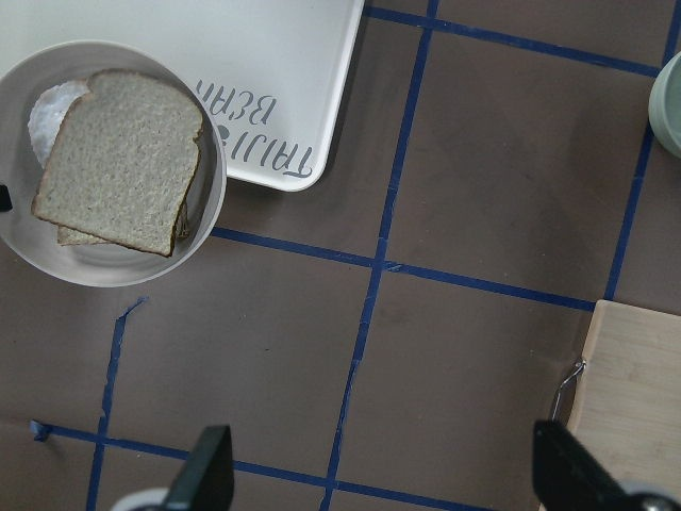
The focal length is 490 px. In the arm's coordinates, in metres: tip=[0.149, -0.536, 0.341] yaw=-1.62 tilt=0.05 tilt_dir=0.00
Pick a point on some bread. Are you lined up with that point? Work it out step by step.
Bread: pixel (123, 157)
Going straight down, the gripper lands at: (357, 298)
Gap right in the picture ~ -0.178 m
Gap up in the picture ~ 0.127 m
Picture right, in the arm's axes = (cos(yaw), sin(yaw)) = (cos(-1.62), sin(-1.62)) = (-0.049, -0.999)
Picture up, in the arm's axes = (-sin(yaw), cos(yaw)) = (0.999, -0.049)
Move = gap right * picture right + gap up * picture up = -0.178 * (-0.049, -0.999) + 0.127 * (0.999, -0.049) = (0.136, 0.172) m
Goal = tip + move = (0.149, -0.536) + (0.136, 0.172) = (0.285, -0.364) m
Distance to move = sqrt(0.136**2 + 0.172**2) = 0.219 m
Lined up (within 0.02 m)? 0.219 >= 0.02, so no
